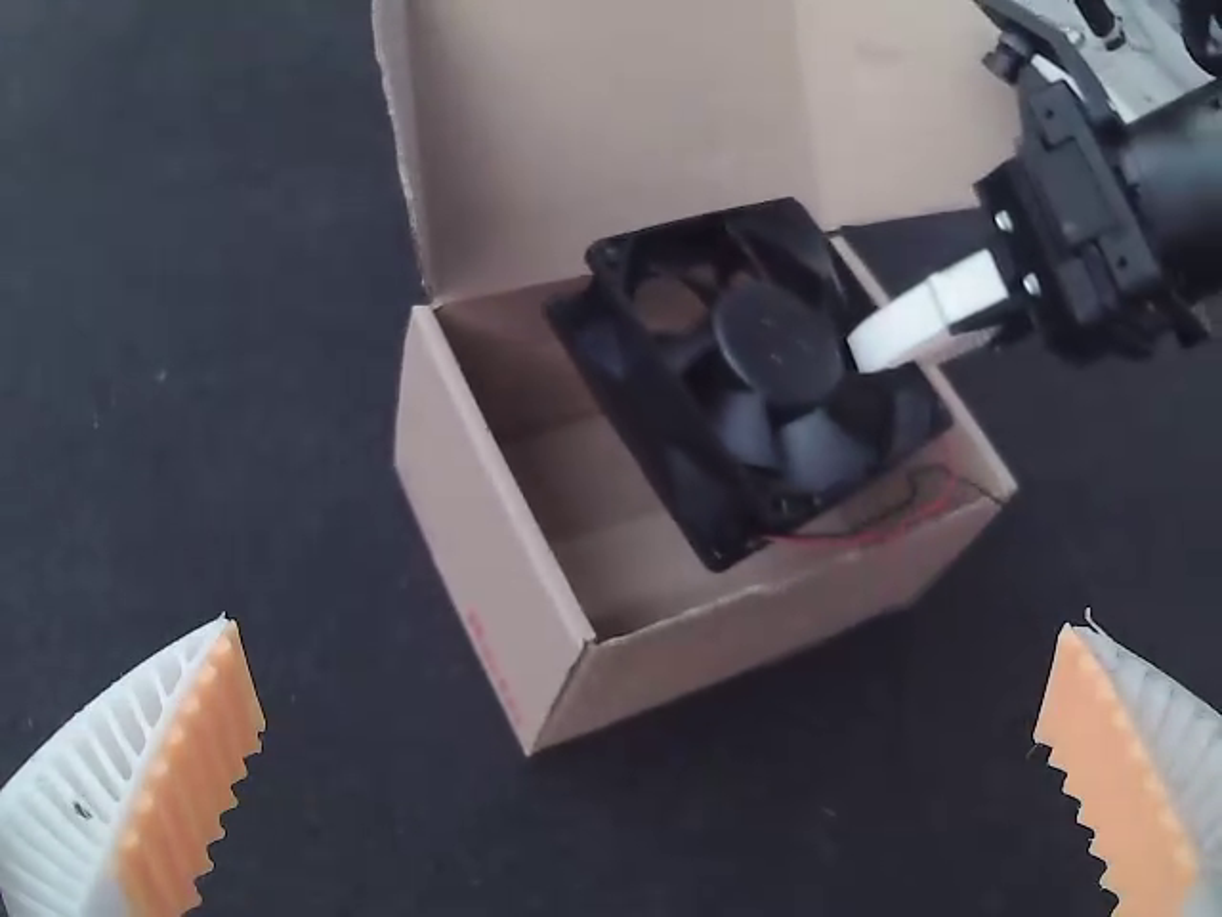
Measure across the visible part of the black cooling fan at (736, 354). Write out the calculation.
Real size ≈ 9.2 cm
Edges: (654, 230), (835, 502)
Size in the image = √((835 - 654)² + (502 - 230)²) = 327 px
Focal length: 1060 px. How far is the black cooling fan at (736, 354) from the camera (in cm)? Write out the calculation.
Distance = focal length × real size / size in the image = 1060 × 9.2 / 327 = 29.8 cm
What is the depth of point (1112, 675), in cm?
11.2
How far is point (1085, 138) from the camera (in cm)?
23.0
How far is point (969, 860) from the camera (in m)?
0.367
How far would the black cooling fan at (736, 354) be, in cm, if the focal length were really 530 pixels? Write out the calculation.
Distance = focal length × real size / size in the image = 530 × 9.2 / 327 = 14.9 cm
